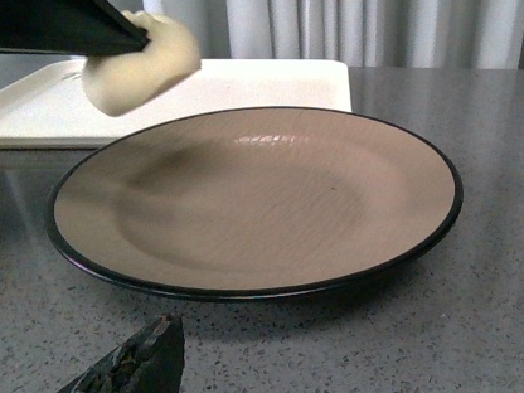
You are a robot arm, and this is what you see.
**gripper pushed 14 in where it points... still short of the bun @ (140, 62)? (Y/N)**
N.

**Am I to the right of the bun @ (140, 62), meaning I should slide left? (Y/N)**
Y.

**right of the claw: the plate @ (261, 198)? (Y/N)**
N.

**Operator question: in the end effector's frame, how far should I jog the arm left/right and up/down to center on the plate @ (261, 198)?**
It's 0.056 m to the left and 0.081 m down in the gripper's frame.

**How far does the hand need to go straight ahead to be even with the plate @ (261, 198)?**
0.208 m ahead.

